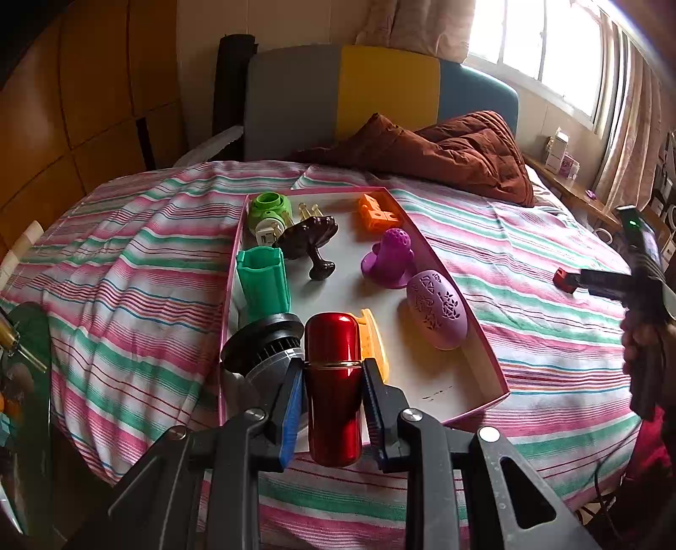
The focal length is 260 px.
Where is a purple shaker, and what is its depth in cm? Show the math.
Location: (388, 264)
Edges: (377, 283), (408, 235)
Span in pixels = sqrt((408 - 377)^2 + (283 - 235)^2) = 57 px
True span ≈ 5.4 cm
Distance = focal length * true span / span in pixels = 260 * 5.4 / 57 = 24.6 cm
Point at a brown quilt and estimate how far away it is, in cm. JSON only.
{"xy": [470, 153], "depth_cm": 43.1}
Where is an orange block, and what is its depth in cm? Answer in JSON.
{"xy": [376, 220], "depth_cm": 28.3}
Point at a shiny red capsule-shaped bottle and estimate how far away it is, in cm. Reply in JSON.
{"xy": [332, 335], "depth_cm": 10.6}
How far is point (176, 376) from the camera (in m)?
0.167
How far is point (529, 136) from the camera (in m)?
0.885
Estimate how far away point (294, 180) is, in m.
0.399
